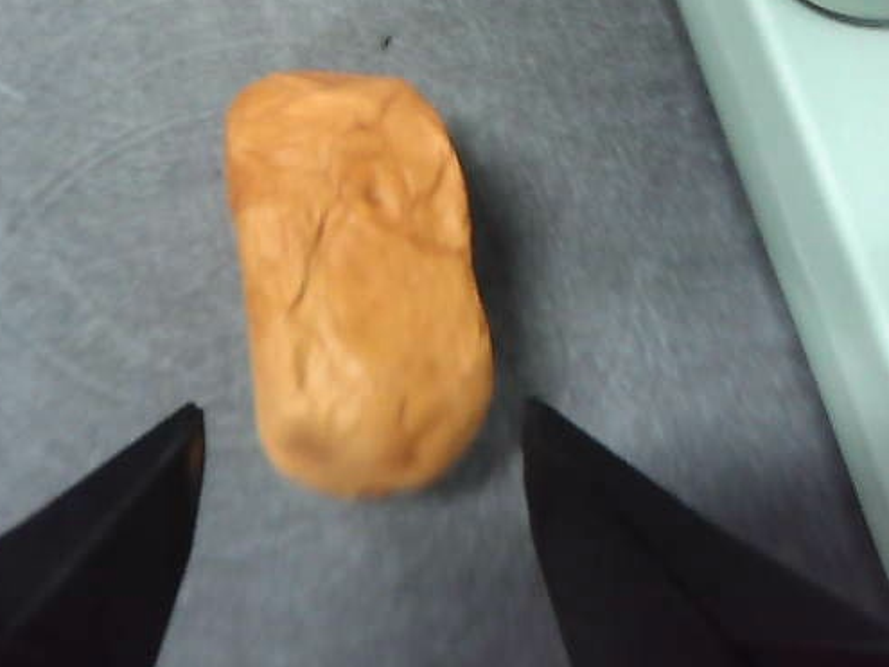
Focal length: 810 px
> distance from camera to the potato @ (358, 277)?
roughly 15.1 cm
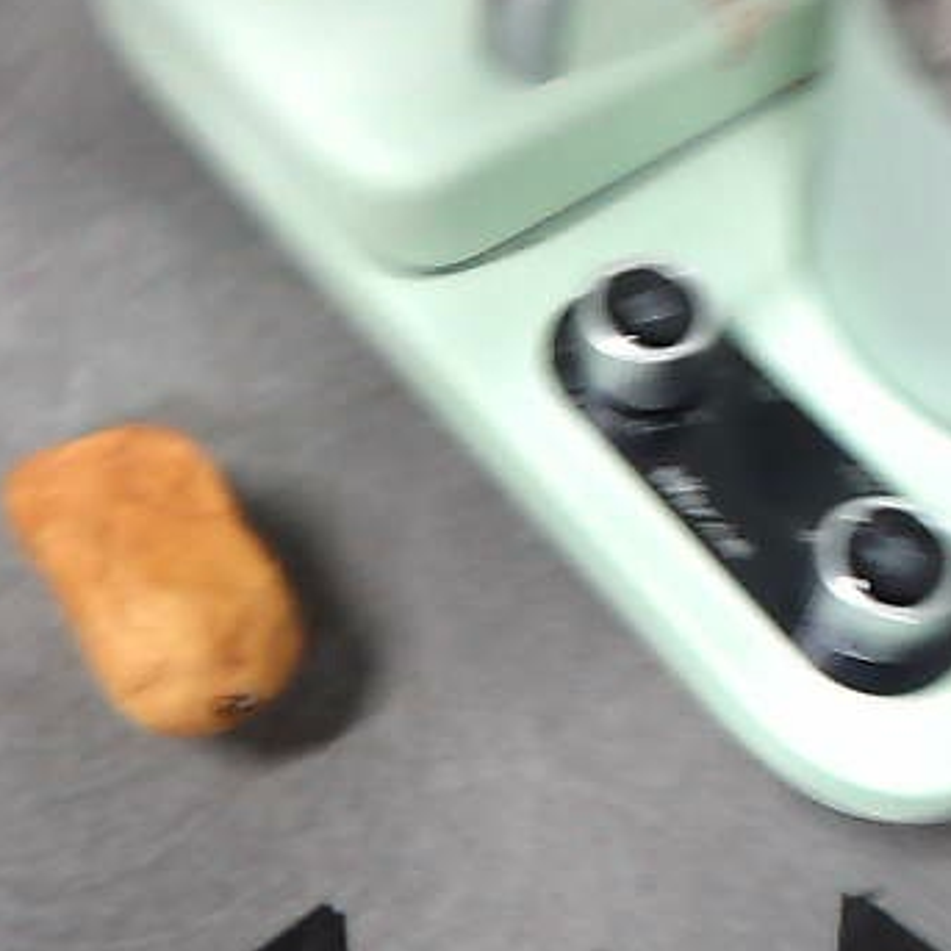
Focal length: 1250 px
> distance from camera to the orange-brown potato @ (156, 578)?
roughly 28.9 cm
